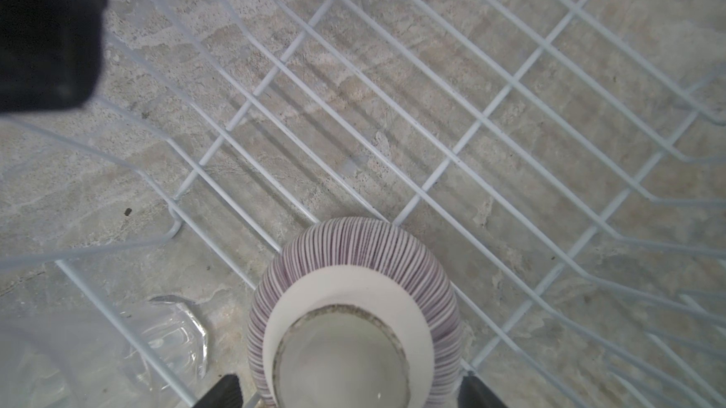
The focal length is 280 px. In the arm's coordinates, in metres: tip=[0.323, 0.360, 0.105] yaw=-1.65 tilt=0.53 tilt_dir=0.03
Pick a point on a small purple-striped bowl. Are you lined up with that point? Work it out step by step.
Small purple-striped bowl: pixel (355, 330)
Where the gripper would land: (347, 384)
Error right in the image ≈ 0.003 m
Error up in the image ≈ 0.018 m
Image right, in the arm's axes = (cos(yaw), sin(yaw)) = (cos(-1.65), sin(-1.65)) = (-0.079, -0.997)
Image up, in the arm's axes = (-sin(yaw), cos(yaw)) = (0.997, -0.079)
Move = error right · image right + error up · image up = 0.003 · (-0.079, -0.997) + 0.018 · (0.997, -0.079) = (0.018, -0.004) m
Goal = tip + move = (0.323, 0.360) + (0.018, -0.004) = (0.341, 0.356) m
Length of the move = √(0.018² + (-0.004)²) = 0.018 m
Lined up (within 0.02 m)? 0.018 < 0.02, so yes
